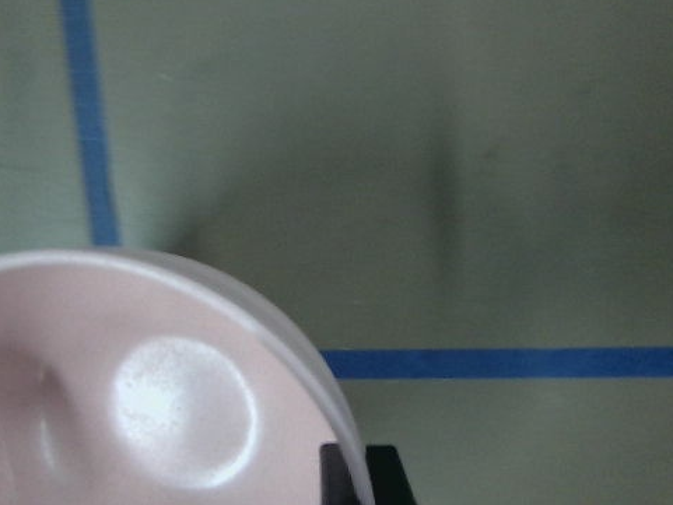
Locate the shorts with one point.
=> Not in frame
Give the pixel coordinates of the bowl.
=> (73,420)
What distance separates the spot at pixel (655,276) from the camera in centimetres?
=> Approximately 19.6 cm
